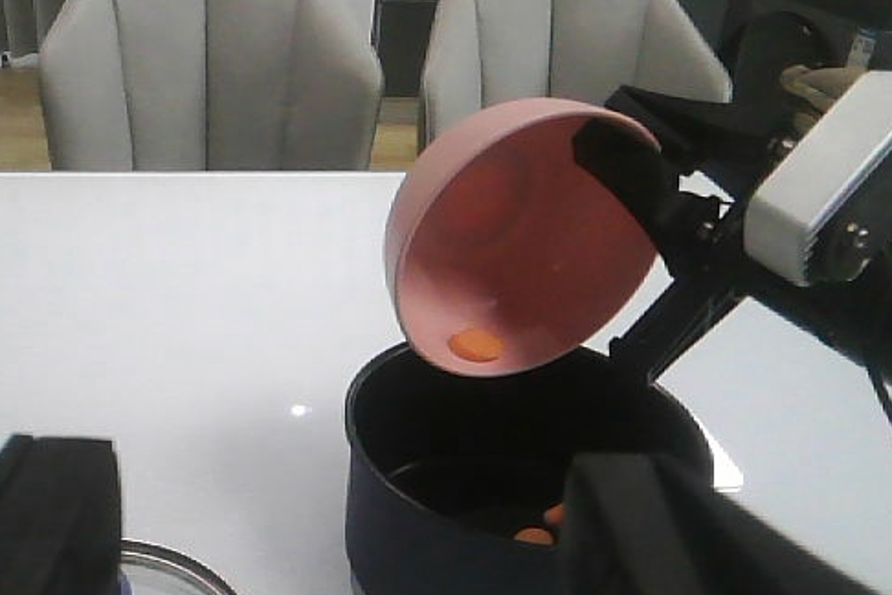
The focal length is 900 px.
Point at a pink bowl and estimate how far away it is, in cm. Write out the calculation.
Pixel: (511, 246)
Endpoints: (517, 372), (521, 100)
Size in the image = √((521 - 517)² + (372 - 100)²) = 272 px
Real size ≈ 12.5 cm
Depth = focal length · real size / size in the image = 900 · 12.5 / 272 = 41.4 cm
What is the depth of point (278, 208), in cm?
84.6
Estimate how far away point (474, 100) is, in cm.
135.6
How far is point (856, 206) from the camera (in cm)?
25.4
